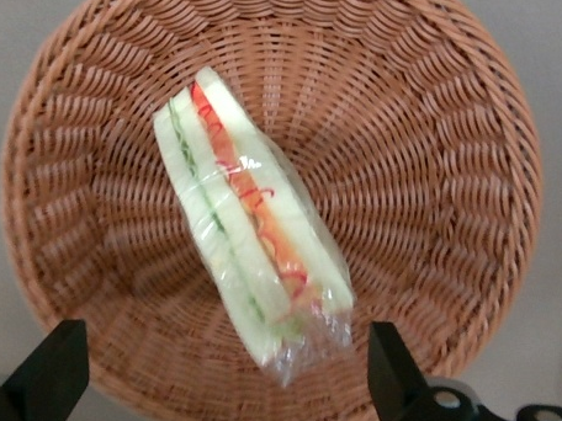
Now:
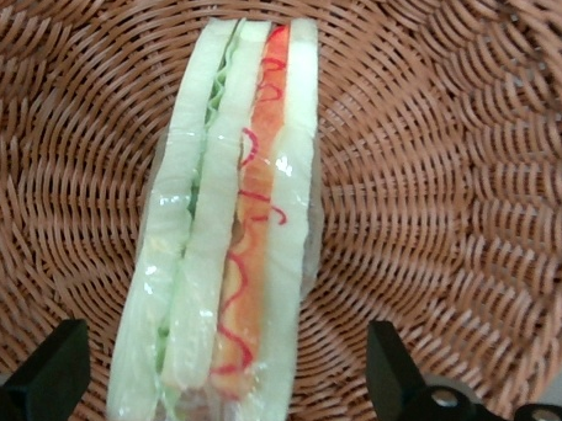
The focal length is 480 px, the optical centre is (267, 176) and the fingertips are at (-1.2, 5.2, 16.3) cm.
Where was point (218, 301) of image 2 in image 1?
[269, 264]
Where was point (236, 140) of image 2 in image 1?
[216, 172]
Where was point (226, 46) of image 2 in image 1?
[172, 123]
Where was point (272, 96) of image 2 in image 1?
[217, 130]
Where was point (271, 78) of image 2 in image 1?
[210, 119]
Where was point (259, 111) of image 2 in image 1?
[215, 145]
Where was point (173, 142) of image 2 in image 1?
[185, 201]
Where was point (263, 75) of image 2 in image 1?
[205, 121]
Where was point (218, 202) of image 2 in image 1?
[232, 212]
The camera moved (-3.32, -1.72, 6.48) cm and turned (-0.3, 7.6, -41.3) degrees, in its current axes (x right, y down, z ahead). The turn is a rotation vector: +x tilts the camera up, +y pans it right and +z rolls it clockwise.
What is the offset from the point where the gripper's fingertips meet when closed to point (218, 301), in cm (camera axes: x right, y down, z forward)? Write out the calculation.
Match in image 1: (269, 264)
Lens distortion: small
Without the rotation = (269, 264) rotated by (0.3, -7.6, 41.3) degrees = (152, 220)
Shift in y = 220 − 301 = -81 px
Pixels from centre = 220 − 176 = 44 px
Depth = (focal length × move down − pixels from centre × move ahead) / shift = (480 × (-1.72) − 44 × 6.48) / (-81) = (-825.6 − 285.12) / (-81) = -1110.72 / (-81) = 13.7 cm
Right of the camera = (x − centre x) × depth / focal length = (218 − 267) × 13.7 / 480 = -1.4 cm
Down from the camera = (y − centre y) × depth / focal length = (301 − 176) × 13.7 / 480 = 3.6 cm
From the fingertips = (right, down, depth) − fingertips = (-1.4, 3.6, 13.7) − (-1.2, 5.2, 16.3) = (-0.2, -1.6, -2.6) cm
Would closing now pinch that exact spot? no
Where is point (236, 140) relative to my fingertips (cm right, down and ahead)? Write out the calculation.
Match in image 1: (216, 172)
Lens distortion: small
Without the rotation = (216, 172) rotated by (0.3, -7.6, 41.3) degrees = (172, 114)
Shift in x = 172 − 236 = -64 px
Pixels from centre = 172 − 267 = -95 px
Depth = (focal length × move right − pixels from centre × move ahead) / shift = (480 × (-3.32) − (-95) × 6.48) / (-64) = (-1593.6 − (-615.6)) / (-64) = -978 / (-64) = 15.3 cm
Right of the camera = (x − centre x) × depth / focal length = (236 − 267) × 15.3 / 480 = -1.0 cm
Down from the camera = (y − centre y) × depth / focal length = (140 − 176) × 15.3 / 480 = -1.1 cm
From the fingertips = (right, down, depth) − fingertips = (-1.0, -1.1, 15.3) − (-1.2, 5.2, 16.3) = (0.2, -6.3, -1.0) cm
Would closing now pinch that exact spot? no
